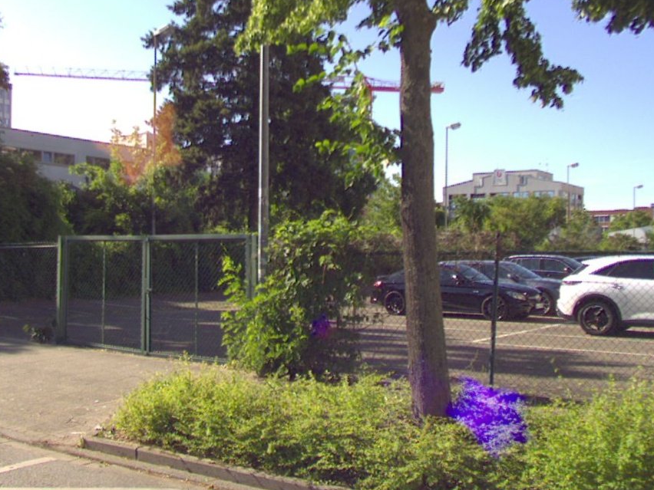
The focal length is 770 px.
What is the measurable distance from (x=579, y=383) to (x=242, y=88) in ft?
93.2

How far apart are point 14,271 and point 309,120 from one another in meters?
17.9

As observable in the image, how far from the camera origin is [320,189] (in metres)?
39.3

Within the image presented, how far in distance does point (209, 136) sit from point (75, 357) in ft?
83.5

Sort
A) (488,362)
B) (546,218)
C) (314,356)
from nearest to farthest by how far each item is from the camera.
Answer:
(314,356) < (488,362) < (546,218)

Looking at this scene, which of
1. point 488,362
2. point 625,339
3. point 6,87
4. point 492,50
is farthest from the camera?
point 6,87

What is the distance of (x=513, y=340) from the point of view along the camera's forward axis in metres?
15.6

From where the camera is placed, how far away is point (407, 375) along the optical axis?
33.2ft

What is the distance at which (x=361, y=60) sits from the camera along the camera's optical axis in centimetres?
511

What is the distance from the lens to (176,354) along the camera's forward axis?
1231 centimetres

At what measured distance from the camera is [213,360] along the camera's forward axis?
37.9 ft

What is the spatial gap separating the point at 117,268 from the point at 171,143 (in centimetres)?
1316

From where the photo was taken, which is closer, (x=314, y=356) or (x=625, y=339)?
(x=314, y=356)

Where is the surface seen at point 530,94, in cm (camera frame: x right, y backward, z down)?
(152, -611, -111)

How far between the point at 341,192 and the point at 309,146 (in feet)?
18.0

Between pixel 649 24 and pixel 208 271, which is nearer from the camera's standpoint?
pixel 649 24

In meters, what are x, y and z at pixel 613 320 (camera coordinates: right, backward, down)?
(5.65, -16.36, 1.46)

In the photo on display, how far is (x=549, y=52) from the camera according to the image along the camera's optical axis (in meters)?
5.79

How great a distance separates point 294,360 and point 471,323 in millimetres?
11262

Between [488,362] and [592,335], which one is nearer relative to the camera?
[488,362]

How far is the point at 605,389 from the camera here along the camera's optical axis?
9.50 m

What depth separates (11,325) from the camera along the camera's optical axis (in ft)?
58.7

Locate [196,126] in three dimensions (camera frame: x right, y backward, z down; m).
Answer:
(-6.22, -35.91, -5.48)
